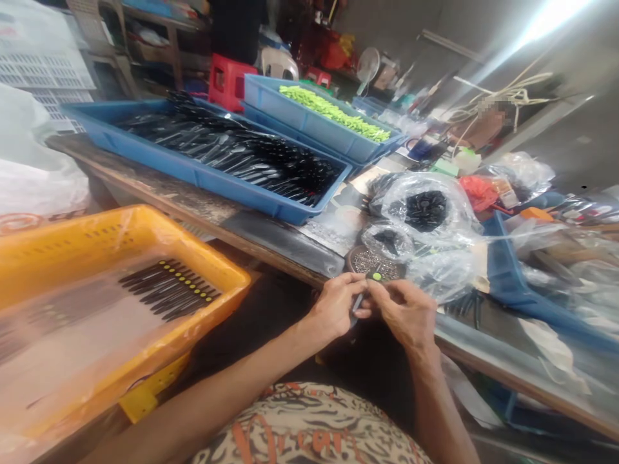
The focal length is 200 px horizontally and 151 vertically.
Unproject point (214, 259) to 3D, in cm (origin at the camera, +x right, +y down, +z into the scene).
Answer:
(-20.2, 7.9, 44.9)

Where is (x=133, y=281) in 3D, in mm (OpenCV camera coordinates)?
(-460, 175, 568)

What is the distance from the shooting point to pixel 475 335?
0.322 metres

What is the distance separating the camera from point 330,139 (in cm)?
52.5

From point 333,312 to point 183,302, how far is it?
1.661 ft

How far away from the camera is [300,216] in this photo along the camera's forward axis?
0.365 m

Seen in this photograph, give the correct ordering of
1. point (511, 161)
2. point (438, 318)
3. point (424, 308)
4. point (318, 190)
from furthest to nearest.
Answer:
point (511, 161) > point (318, 190) > point (438, 318) > point (424, 308)

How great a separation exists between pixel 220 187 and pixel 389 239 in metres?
0.335

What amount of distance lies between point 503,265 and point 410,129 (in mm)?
940

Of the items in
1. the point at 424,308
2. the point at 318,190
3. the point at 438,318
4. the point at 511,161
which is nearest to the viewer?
the point at 424,308

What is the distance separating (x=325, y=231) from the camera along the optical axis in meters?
0.407

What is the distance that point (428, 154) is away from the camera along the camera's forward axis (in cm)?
98.0

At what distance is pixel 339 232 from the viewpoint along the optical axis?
1.367 feet

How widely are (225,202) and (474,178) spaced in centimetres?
102.0

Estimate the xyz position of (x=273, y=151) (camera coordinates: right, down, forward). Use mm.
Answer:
(-74, -224, 432)

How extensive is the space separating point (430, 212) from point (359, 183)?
0.764ft

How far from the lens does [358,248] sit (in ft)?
1.255

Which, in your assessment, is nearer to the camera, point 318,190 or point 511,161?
point 318,190

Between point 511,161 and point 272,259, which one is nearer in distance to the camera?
point 272,259

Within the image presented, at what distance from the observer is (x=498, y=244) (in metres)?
0.493

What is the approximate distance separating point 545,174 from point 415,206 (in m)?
0.782

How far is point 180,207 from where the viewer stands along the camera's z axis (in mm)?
347

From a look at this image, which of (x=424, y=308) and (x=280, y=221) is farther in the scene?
(x=280, y=221)
